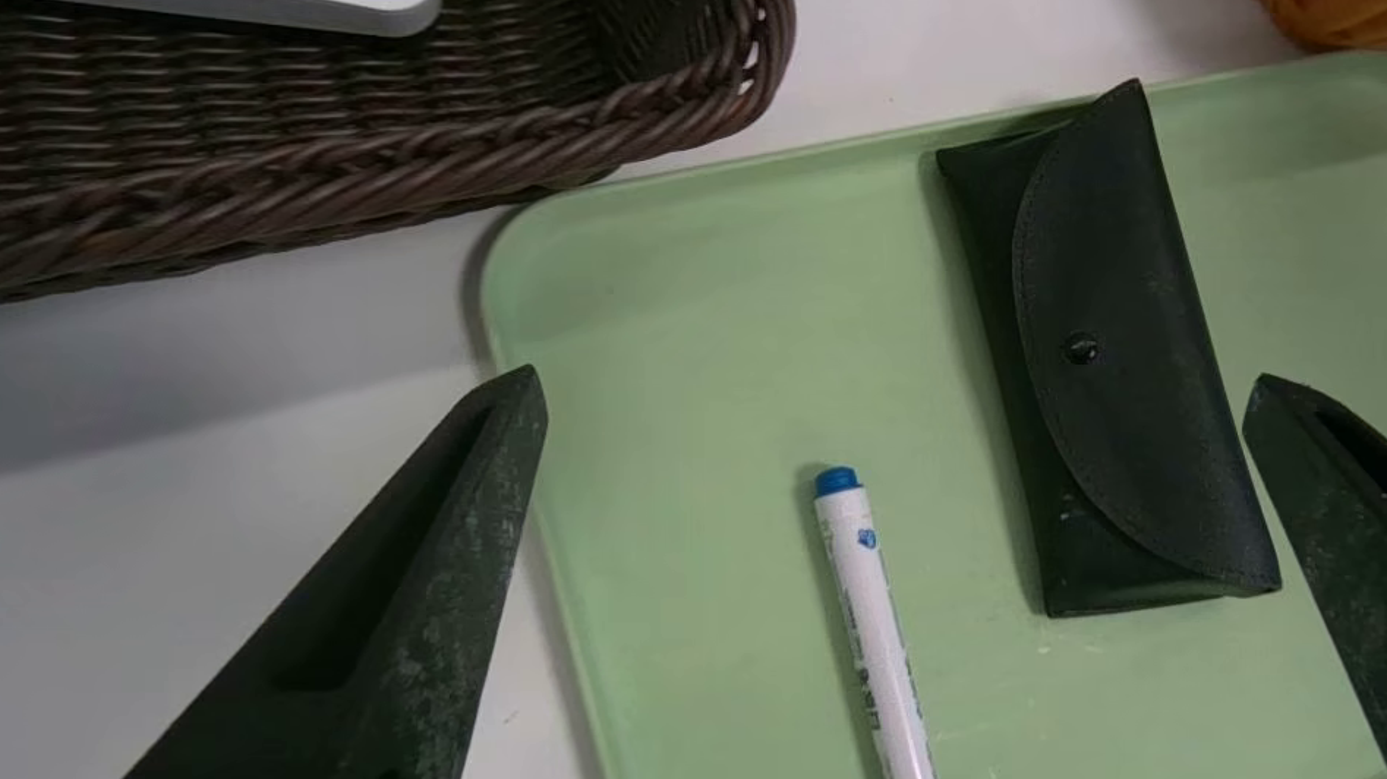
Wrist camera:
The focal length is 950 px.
length the black pouch please
Answer in a sentence.
In the real world, the longest dimension of the black pouch is about 16.0 centimeters.
To pick up the black pouch, how wide is it across? Answer in a sentence.
To grasp the black pouch, the gripper must open about 6.7 centimeters.
How far does the pen lie from the point of view of this shot? Answer in a sentence.
The pen has a depth from the camera of 28.7 centimeters.
